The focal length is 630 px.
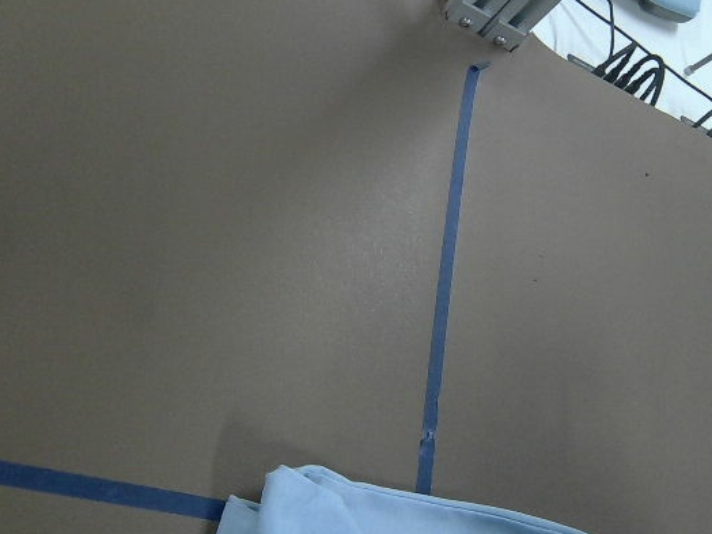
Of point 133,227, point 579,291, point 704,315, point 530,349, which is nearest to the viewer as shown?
point 133,227

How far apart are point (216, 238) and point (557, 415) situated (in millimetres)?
254

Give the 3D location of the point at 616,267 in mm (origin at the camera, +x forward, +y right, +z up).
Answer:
(492, 206, 0)

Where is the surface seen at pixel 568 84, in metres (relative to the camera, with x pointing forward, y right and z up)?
(0.531, 0.181, 0.155)

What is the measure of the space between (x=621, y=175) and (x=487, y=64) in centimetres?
15.0

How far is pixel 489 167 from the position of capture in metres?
0.467

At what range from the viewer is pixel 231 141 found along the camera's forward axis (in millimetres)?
386

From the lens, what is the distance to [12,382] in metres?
0.302

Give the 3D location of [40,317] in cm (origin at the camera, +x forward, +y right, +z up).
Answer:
(31.6, -15.4, -2.5)

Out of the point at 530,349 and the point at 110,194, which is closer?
the point at 110,194

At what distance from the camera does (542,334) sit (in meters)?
0.441

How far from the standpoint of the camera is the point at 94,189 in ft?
1.131

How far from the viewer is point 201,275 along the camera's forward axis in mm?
354

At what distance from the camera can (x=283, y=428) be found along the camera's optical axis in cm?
34.7

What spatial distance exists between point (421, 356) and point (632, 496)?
0.187 metres

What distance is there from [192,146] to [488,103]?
0.766 feet

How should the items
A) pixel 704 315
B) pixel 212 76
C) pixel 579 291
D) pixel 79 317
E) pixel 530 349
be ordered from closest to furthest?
pixel 79 317 → pixel 212 76 → pixel 530 349 → pixel 579 291 → pixel 704 315

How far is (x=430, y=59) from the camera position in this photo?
474 millimetres

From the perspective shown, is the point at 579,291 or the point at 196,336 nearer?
the point at 196,336

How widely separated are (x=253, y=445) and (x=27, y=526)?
107 mm

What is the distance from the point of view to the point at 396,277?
0.405m

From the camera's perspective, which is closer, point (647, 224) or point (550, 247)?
point (550, 247)

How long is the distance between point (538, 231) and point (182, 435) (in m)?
0.289
